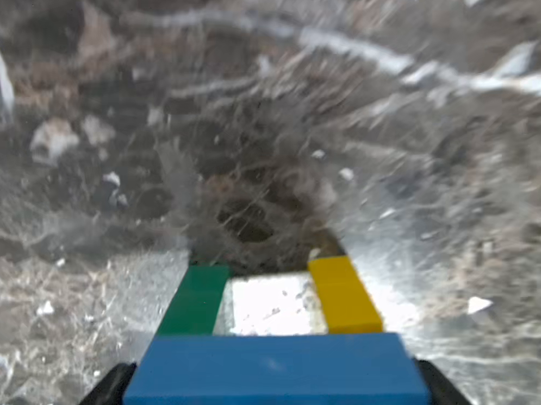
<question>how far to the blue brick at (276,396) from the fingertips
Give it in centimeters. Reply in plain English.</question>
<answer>The blue brick at (276,396) is 2.3 centimetres away.</answer>
